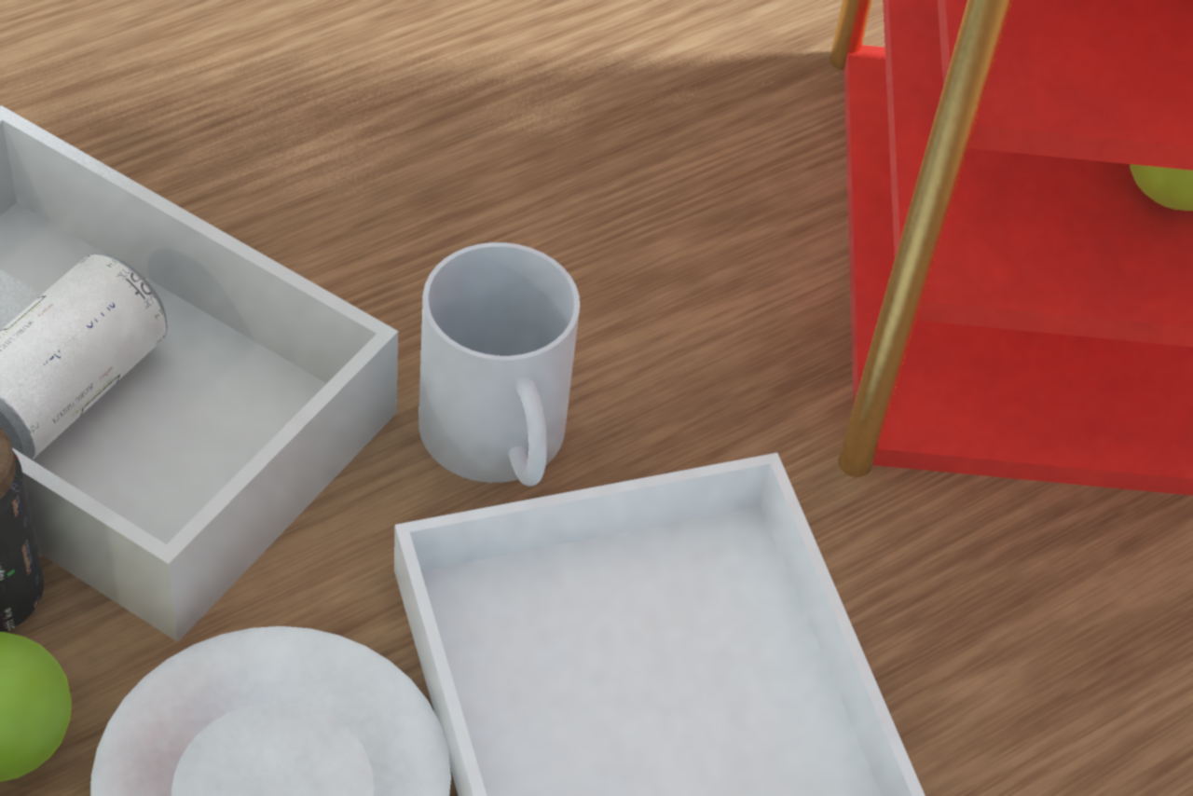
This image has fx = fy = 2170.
How distant is the mug at <495, 394> from the spot at <60, 98> in metres? Reply in plain English.
Answer:
About 0.43 metres.
Quick one: the spot at <60, 98> or the mug at <495, 394>, which is farther out from the camera? Reply in plain English.
Answer:
That would be the spot at <60, 98>.
Based on this photo, what's the distance between the spot at <998, 281> and the can at <74, 348> in metres? Reply in plain English.
Answer:
It comes to 0.52 metres.
